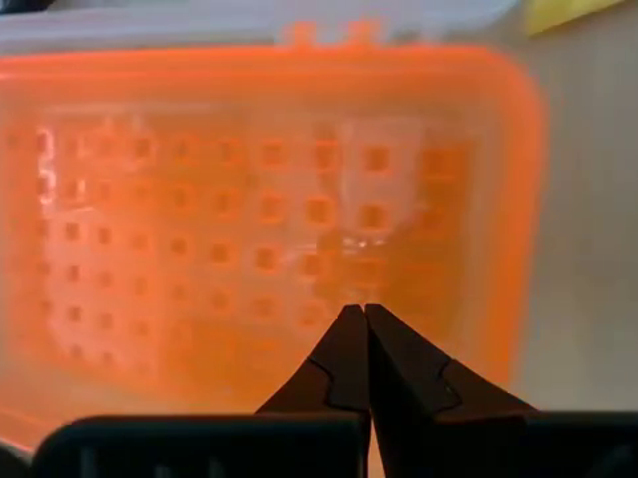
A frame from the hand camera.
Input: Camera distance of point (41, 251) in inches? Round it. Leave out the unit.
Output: 6
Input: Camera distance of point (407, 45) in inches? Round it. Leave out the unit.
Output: 4
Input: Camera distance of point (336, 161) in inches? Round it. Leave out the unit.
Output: 5
